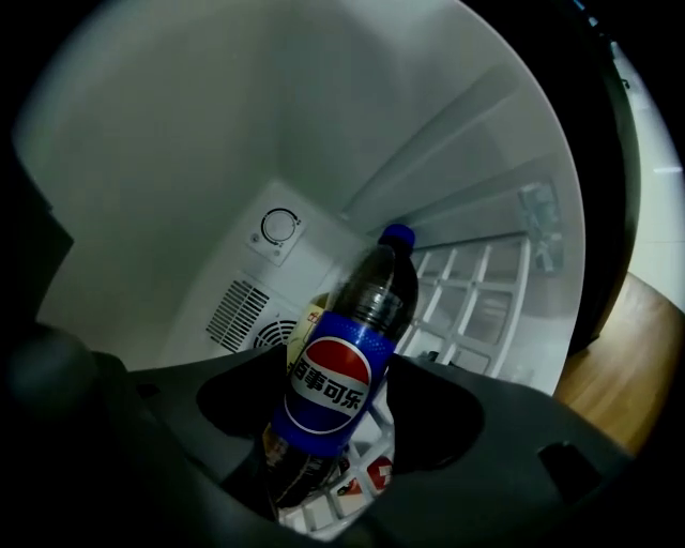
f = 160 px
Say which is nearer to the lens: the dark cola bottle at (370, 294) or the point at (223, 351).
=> the dark cola bottle at (370, 294)
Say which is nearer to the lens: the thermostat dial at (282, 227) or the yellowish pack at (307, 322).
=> the yellowish pack
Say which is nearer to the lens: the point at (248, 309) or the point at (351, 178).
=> the point at (351, 178)
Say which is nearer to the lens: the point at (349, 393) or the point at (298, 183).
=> the point at (349, 393)
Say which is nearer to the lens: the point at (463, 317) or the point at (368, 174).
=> the point at (463, 317)
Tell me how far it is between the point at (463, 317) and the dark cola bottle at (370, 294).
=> approximately 6.1 centimeters
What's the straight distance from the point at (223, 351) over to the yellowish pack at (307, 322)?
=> approximately 13.5 centimeters
